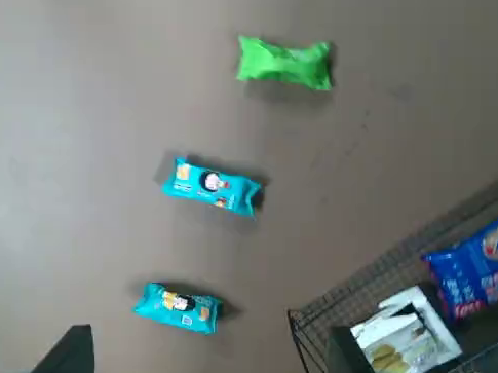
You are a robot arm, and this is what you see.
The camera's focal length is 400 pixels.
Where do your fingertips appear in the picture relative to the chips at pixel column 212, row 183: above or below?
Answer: Below.
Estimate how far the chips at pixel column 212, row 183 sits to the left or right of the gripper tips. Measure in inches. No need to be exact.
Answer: Left by 1 in.
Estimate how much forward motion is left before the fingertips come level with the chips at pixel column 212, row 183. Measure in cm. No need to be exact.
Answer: About 39 cm.
